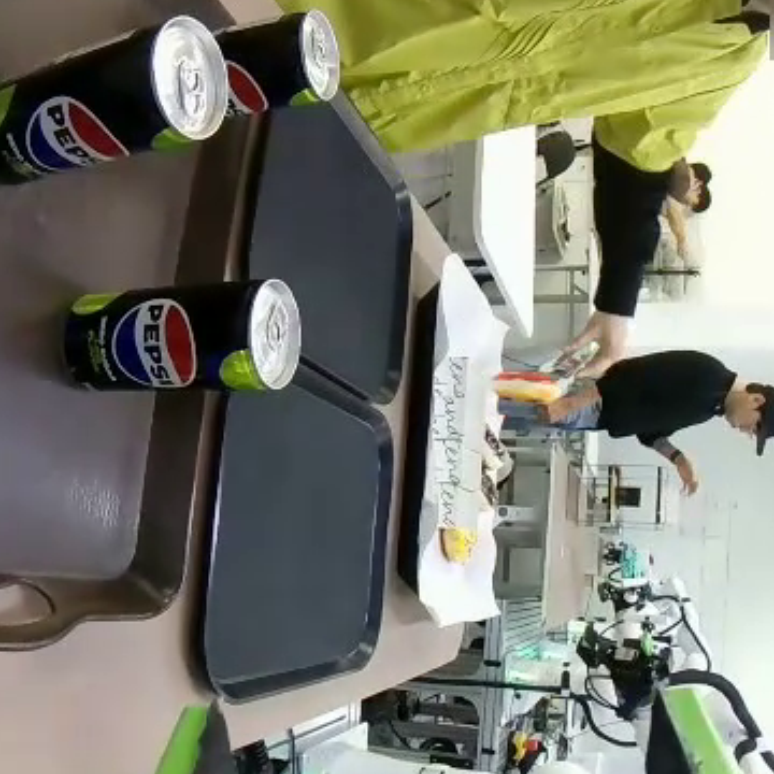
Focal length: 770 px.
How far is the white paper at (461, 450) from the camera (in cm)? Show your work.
True size ≈ 46.3 cm
Edge pixels: (455, 623), (468, 274)
Apparent size = √((468 - 455)² + (623 - 274)²) = 349 px
Depth = focal length · true size / apparent size = 770 · 46.3 / 349 = 102.2 cm
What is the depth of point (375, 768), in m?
1.08
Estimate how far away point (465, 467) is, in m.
0.99
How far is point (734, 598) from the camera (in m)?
4.73
